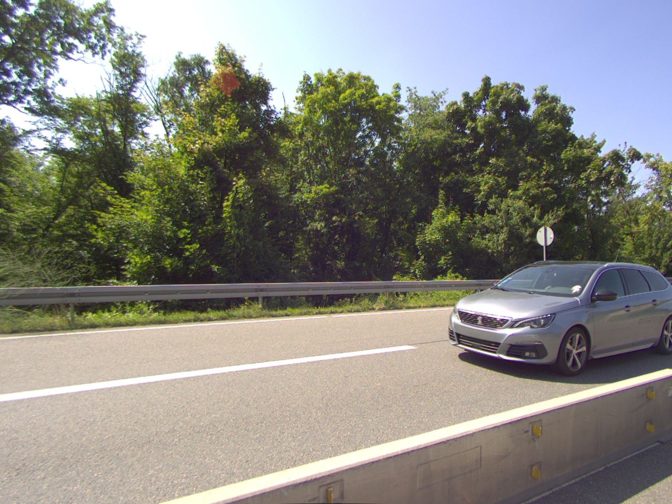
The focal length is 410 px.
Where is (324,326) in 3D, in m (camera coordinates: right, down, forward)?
(-0.25, 1.46, 8.46)

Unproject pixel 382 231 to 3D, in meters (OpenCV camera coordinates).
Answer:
(3.53, -1.51, 31.60)

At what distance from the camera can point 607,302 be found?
6019 mm

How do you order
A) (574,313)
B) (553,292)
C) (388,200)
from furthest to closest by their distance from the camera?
(388,200), (553,292), (574,313)

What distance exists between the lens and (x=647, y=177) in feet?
107

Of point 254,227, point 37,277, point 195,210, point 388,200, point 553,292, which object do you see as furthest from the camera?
point 388,200

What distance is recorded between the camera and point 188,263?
12.6 m

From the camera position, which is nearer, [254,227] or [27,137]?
[254,227]

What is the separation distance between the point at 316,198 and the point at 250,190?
8934mm

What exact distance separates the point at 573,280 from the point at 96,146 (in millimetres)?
21885

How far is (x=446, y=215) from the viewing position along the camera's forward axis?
1969cm

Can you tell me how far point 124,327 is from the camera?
7.87 metres

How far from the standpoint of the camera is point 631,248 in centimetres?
3007

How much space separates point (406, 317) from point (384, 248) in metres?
18.9

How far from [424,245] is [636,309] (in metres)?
14.7

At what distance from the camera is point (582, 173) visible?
2111cm

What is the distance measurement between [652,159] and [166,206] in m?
35.3

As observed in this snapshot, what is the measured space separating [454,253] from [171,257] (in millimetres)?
13731

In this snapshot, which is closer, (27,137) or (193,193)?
(193,193)

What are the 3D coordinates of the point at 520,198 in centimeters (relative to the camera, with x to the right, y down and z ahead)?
(951, -268, 2144)

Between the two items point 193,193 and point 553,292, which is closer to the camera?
point 553,292

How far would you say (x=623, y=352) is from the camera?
258 inches

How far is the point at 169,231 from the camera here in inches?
522
